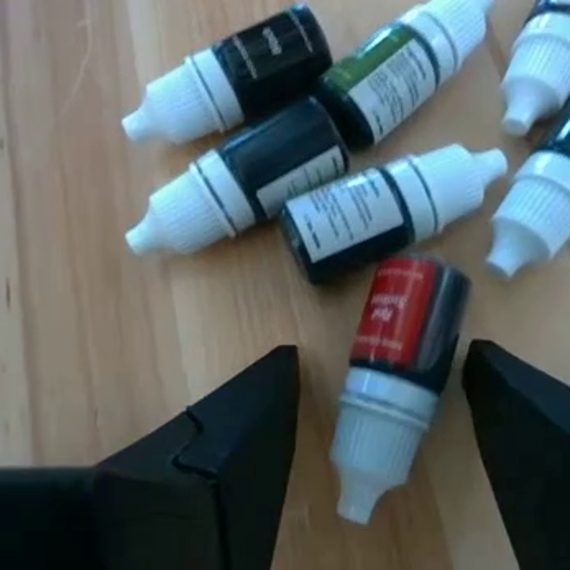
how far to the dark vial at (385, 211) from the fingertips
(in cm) roughly 3.5 centimeters
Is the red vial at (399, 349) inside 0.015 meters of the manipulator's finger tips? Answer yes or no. no
